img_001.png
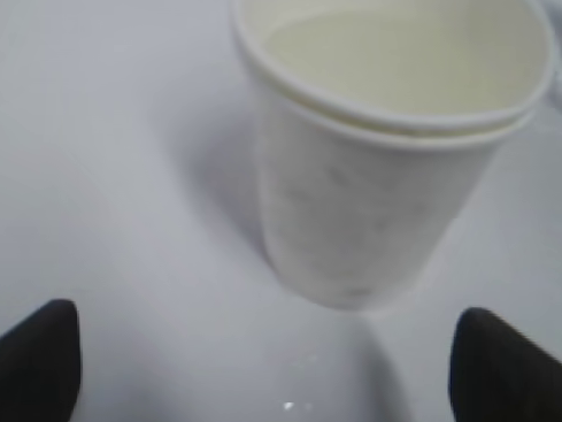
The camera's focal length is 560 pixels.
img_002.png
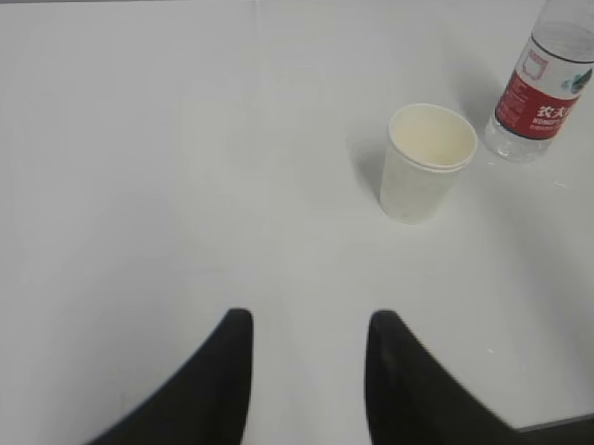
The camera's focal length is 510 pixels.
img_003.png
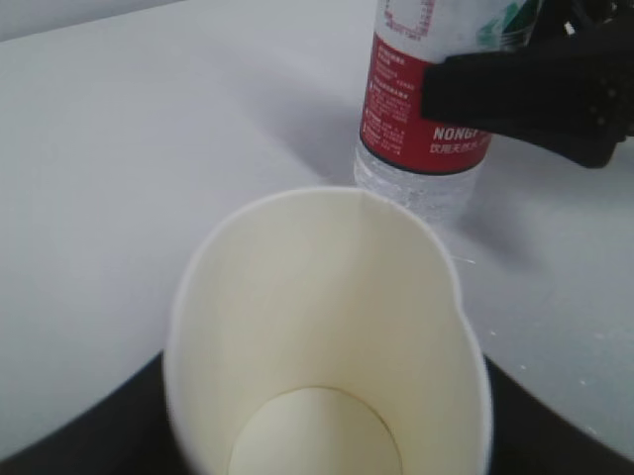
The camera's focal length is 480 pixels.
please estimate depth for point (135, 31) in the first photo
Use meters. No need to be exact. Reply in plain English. The distance from the camera to point (135, 31) in the first photo comes out to 0.26 m.
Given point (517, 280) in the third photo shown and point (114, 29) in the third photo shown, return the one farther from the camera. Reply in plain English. In terms of distance to the camera, between point (517, 280) in the third photo shown and point (114, 29) in the third photo shown the larger belongs to point (114, 29) in the third photo shown.
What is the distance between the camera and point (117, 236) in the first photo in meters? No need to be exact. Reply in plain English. The estimated depth of point (117, 236) in the first photo from the camera is 0.18 m.
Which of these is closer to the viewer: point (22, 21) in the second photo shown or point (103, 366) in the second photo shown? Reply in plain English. Between point (22, 21) in the second photo shown and point (103, 366) in the second photo shown, the lens is nearest to point (103, 366) in the second photo shown.
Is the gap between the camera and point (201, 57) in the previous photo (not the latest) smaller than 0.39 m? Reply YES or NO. NO
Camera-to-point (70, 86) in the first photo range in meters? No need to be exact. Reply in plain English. Measured from the camera, point (70, 86) in the first photo is 0.23 m away.
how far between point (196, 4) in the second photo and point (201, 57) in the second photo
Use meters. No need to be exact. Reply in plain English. As the crow flies, point (196, 4) in the second photo to point (201, 57) in the second photo is 0.11 m.
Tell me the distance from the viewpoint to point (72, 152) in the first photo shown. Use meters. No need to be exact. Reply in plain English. The camera depth at point (72, 152) in the first photo shown is 0.20 m.
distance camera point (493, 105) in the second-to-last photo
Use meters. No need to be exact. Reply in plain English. The camera depth at point (493, 105) in the second-to-last photo is 0.55 m.
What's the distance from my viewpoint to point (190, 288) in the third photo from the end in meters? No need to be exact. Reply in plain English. The depth of point (190, 288) in the third photo from the end is 0.18 m.
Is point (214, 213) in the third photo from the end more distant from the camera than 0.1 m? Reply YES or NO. YES
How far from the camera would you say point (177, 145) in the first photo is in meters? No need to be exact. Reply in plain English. The depth of point (177, 145) in the first photo is 0.22 m.
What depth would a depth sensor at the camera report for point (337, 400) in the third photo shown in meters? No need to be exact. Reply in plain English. The depth of point (337, 400) in the third photo shown is 0.16 m.
